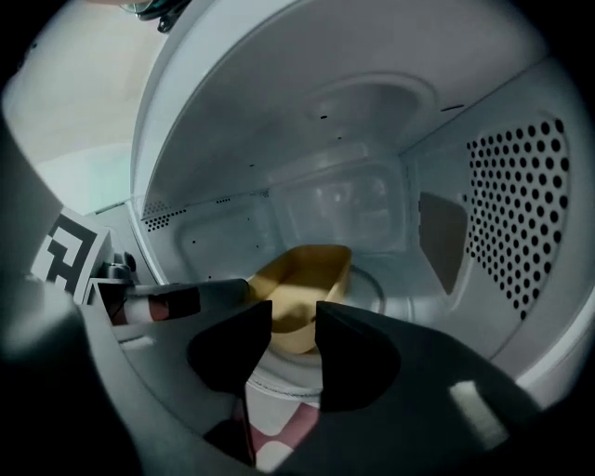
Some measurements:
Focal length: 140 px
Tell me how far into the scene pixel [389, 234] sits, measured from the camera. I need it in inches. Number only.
9
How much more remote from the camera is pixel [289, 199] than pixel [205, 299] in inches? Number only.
9
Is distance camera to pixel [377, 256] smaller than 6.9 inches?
no
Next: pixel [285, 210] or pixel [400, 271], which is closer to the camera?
pixel [400, 271]
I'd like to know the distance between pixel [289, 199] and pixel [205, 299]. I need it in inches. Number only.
10
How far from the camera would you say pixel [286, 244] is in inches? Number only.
14
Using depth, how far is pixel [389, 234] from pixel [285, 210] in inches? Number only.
9
